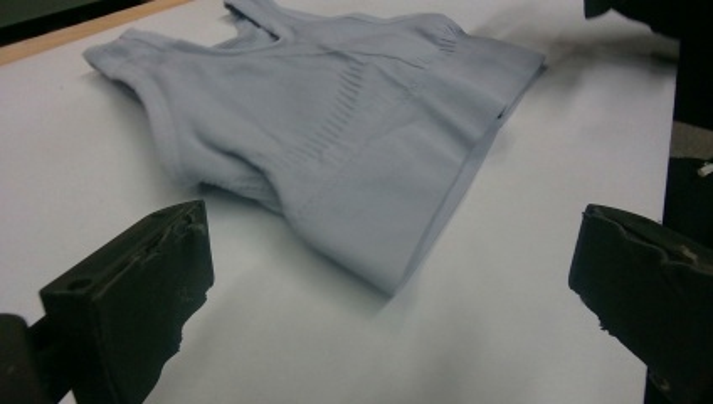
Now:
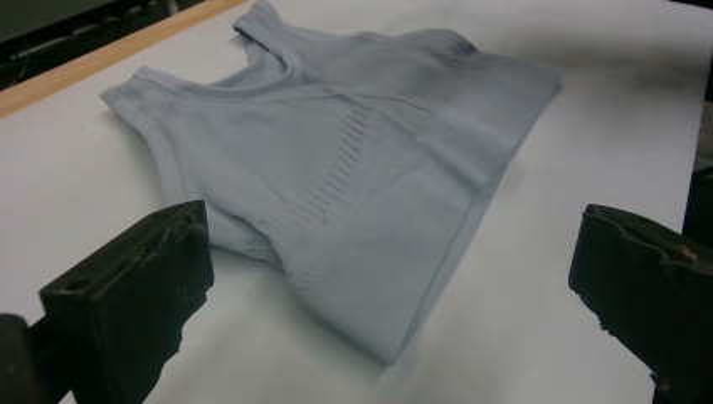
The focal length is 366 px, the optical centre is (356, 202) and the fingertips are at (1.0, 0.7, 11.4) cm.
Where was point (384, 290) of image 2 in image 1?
[383, 226]
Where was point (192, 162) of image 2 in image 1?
[184, 104]
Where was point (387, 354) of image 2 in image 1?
[387, 285]
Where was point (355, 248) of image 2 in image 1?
[354, 186]
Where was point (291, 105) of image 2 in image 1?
[287, 60]
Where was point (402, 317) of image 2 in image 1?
[402, 251]
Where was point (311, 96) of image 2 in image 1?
[307, 53]
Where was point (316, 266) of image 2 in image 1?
[315, 199]
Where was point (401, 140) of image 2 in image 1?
[397, 94]
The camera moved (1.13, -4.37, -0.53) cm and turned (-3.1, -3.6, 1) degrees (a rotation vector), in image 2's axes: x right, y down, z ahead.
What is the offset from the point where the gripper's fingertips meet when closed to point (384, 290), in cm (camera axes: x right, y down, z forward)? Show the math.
Match in image 1: (383, 226)
Lens distortion: small
Corrected for the turn = (383, 226) rotated by (3.1, 3.6, -1) degrees = (406, 206)
Parallax in y = 206 - 290 = -84 px
Pixels from centre = 206 - 202 = 4 px
Depth = (focal length × move down - pixels from centre × move ahead) / parallax = (366 × (-4.37) - 4 × (-0.53)) / (-84) = (-1599.42 - (-2.12)) / (-84) = -1597.3 / (-84) = 19.0 cm
Right of the camera = (x - centre x) × depth / focal length = (384 - 356) × 19.0 / 366 = 1.5 cm
Down from the camera = (y - centre y) × depth / focal length = (290 - 202) × 19.0 / 366 = 4.6 cm
Offset = (right, down, depth) - fingertips = (1.5, 4.6, 19.0) - (1.0, 0.7, 11.4) = (0.5, 3.9, 7.6) cm
If I closed now, would that point be between the fingertips? no
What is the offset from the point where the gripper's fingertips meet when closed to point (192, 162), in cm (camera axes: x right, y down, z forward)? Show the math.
Match in image 1: (184, 104)
Lens distortion: small
Corrected for the turn = (184, 104) rotated by (3.1, 3.6, -1) degrees = (207, 88)
Parallax in y = 88 - 162 = -74 px
Pixels from centre = 88 - 202 = -114 px
Depth = (focal length × move down - pixels from centre × move ahead) / parallax = (366 × (-4.37) - (-114) × (-0.53)) / (-74) = (-1599.42 - 60.42) / (-74) = -1659.84 / (-74) = 22.4 cm
Right of the camera = (x - centre x) × depth / focal length = (192 - 356) × 22.4 / 366 = -10.0 cm
Down from the camera = (y - centre y) × depth / focal length = (162 - 202) × 22.4 / 366 = -2.4 cm
Offset = (right, down, depth) - fingertips = (-10.0, -2.4, 22.4) - (1.0, 0.7, 11.4) = (-11.0, -3.1, 11.0) cm
If I closed now, would that point be between the fingertips? no
